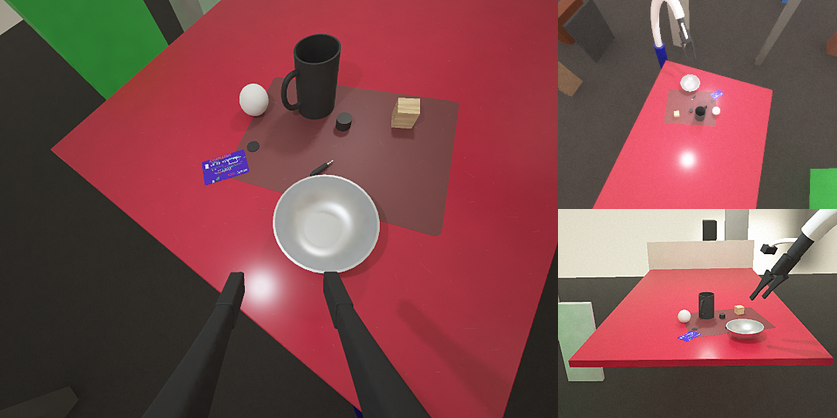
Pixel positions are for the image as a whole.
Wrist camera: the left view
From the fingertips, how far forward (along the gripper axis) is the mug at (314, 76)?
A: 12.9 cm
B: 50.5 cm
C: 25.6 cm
C: 25.6 cm
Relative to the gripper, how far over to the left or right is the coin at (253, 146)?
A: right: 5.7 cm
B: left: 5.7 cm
B: left: 5.7 cm
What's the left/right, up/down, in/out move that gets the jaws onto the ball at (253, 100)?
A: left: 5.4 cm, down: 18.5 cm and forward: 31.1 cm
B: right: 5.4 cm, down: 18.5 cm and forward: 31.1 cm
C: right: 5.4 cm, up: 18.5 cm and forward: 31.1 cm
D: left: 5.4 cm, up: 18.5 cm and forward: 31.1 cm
D: left: 5.4 cm, up: 18.5 cm and forward: 31.1 cm
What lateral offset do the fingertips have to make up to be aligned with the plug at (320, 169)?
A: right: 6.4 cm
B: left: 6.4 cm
A: right: 6.4 cm
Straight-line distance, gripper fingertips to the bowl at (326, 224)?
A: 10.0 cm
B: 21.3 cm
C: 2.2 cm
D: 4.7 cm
B: 21.3 cm
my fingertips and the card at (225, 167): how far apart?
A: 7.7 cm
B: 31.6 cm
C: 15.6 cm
B: 31.6 cm
